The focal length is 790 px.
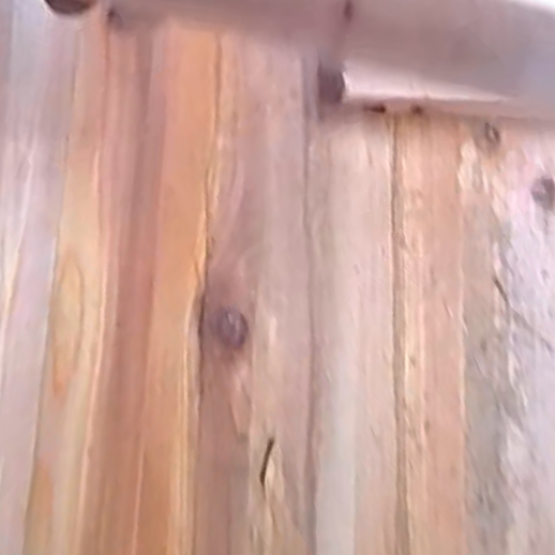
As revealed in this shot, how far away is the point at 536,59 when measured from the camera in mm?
375

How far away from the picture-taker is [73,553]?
458 mm

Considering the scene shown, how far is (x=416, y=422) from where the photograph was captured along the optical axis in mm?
473

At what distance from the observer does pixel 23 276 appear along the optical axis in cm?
48.2

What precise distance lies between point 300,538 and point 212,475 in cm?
6.1

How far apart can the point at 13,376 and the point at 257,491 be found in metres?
0.16

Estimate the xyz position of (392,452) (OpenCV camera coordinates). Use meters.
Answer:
(0.067, 0.101, 0.471)

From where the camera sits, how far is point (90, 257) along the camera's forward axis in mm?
484

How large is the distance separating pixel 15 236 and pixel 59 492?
154 mm

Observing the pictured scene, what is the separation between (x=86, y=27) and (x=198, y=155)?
11.4 centimetres

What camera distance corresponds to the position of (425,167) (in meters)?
0.50

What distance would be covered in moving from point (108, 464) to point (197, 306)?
103 mm

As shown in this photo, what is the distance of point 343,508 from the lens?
1.524 ft

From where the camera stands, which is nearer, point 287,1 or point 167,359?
point 287,1

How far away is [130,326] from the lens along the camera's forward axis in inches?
18.79

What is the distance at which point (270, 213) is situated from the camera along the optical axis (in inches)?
19.22

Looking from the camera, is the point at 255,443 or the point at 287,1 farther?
the point at 255,443

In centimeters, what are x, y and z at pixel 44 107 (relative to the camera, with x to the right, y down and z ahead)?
(-14.9, -10.8, 49.7)

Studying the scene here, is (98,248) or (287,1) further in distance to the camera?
(98,248)

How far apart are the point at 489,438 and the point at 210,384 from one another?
165mm

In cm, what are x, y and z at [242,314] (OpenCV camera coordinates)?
(-2.1, 2.2, 48.1)
